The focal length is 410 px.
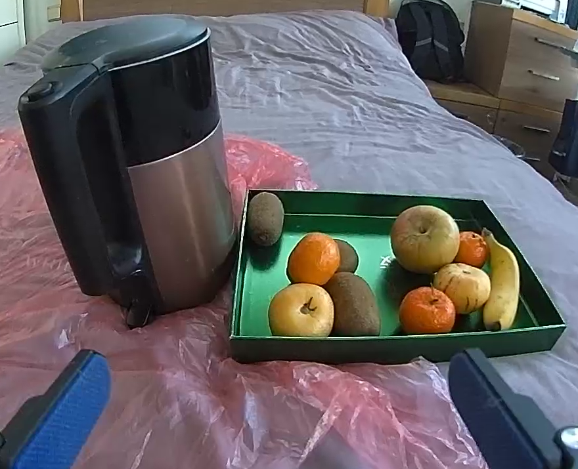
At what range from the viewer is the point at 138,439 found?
0.730 feet

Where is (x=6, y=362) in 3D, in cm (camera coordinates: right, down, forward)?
(-22.8, 10.5, 25.9)

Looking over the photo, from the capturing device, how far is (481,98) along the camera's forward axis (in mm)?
1538

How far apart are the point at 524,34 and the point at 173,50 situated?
1.731 meters

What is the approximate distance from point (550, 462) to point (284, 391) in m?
0.212

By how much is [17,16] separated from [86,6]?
1.324ft

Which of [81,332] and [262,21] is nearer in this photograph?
[81,332]

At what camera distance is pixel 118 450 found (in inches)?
8.48

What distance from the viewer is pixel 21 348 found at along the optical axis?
271 mm

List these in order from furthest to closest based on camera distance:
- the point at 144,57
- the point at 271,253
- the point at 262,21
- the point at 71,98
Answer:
the point at 262,21
the point at 271,253
the point at 144,57
the point at 71,98

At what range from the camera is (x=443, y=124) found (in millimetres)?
820

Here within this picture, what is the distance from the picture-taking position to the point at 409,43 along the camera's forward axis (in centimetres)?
157.2

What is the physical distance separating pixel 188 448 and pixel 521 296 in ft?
1.130

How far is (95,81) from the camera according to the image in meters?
0.200

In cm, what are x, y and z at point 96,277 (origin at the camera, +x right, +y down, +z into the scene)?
(-12.5, 2.8, 24.1)

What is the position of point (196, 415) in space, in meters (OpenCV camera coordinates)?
(-0.060, 0.118, 0.241)

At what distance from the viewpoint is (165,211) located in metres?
0.291

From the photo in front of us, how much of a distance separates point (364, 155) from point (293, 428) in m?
0.464

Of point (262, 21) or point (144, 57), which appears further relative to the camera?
point (262, 21)

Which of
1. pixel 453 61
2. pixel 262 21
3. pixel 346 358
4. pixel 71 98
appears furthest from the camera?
pixel 453 61

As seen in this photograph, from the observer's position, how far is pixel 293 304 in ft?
0.987

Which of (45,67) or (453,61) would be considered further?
(453,61)

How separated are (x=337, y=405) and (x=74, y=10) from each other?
202.6 centimetres
